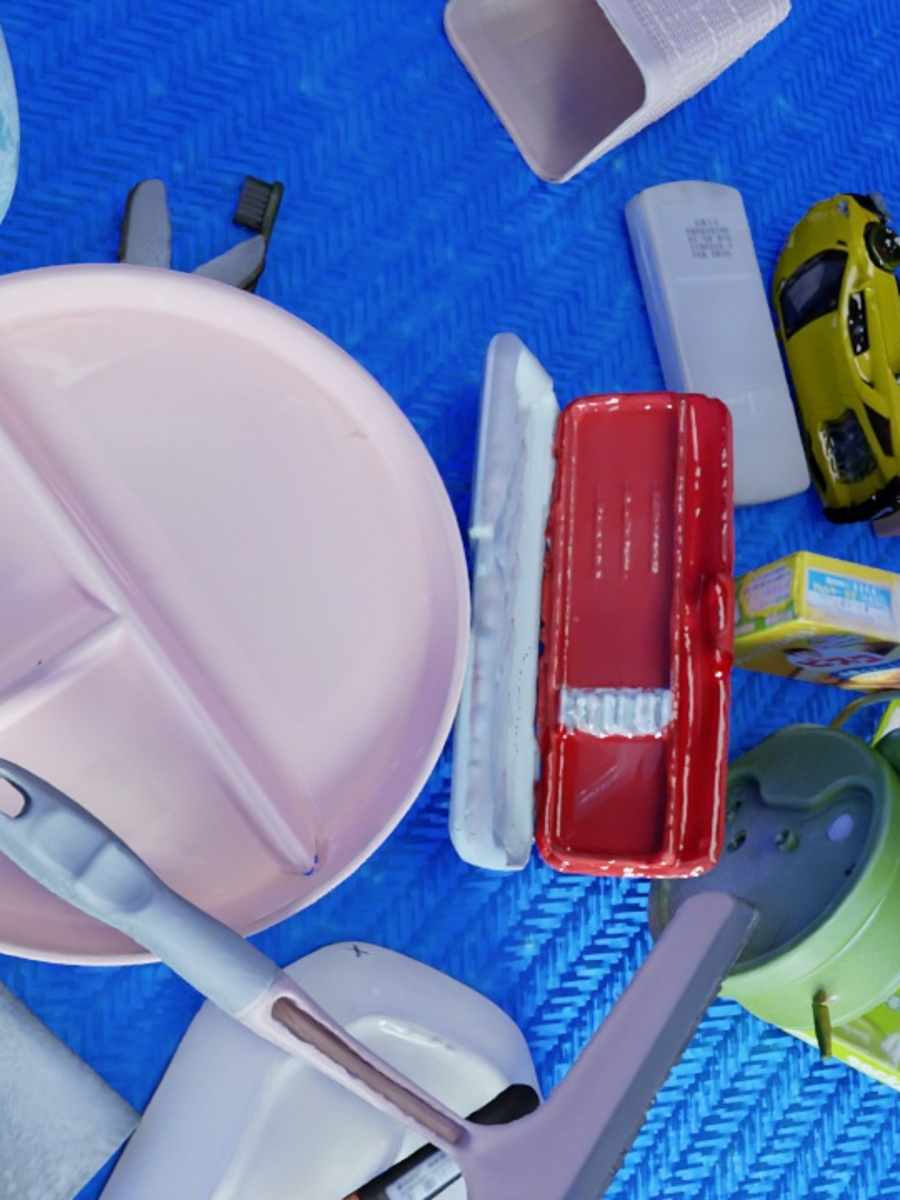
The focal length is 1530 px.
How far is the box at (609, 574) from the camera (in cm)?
58.8
